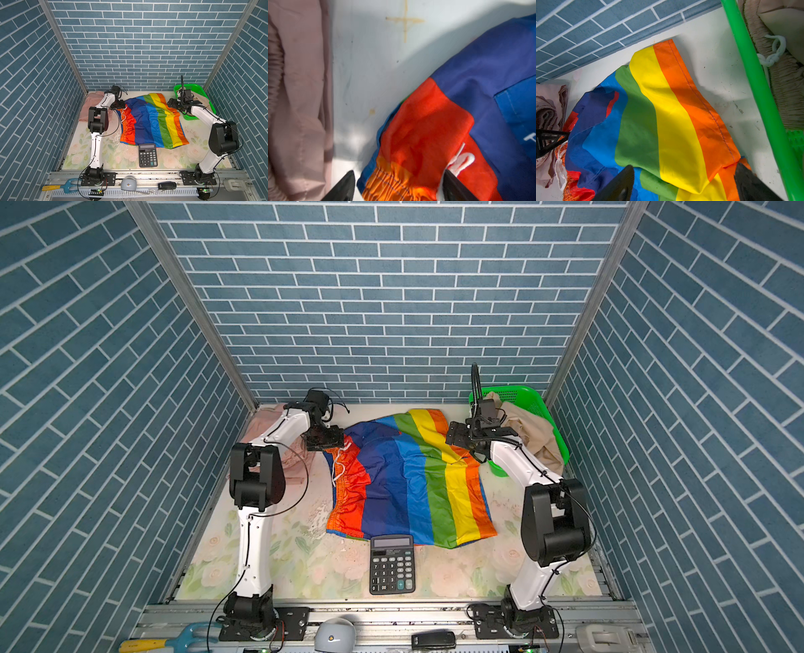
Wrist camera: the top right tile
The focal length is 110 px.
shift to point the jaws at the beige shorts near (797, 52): Right: 16.6 cm, up: 7.7 cm.
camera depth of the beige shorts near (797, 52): 16.0 cm.
